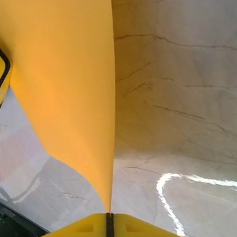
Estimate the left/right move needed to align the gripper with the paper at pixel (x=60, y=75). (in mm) left by 20 mm
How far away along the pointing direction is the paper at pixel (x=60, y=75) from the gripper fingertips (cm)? roughly 3.7 cm
